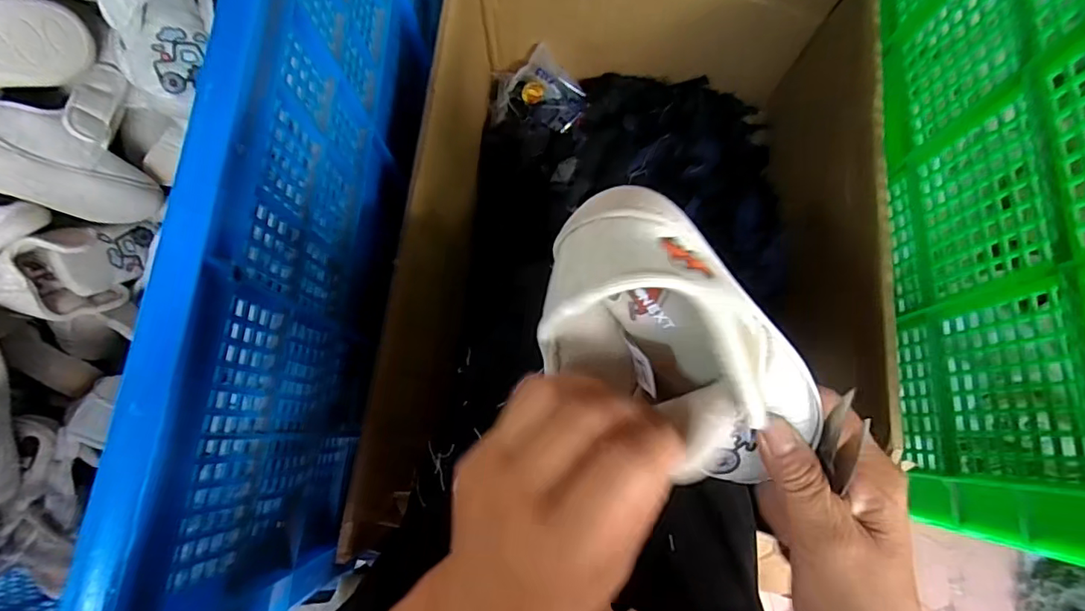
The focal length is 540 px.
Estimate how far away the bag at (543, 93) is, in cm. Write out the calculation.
Endpoints: (491, 102), (586, 102)
Physical size ≈ 14.5 cm
Size in the image = 586 - 491 = 95 px
Distance = focal length * physical size / size in the image = 540 * 14.5 / 95 = 82.4 cm
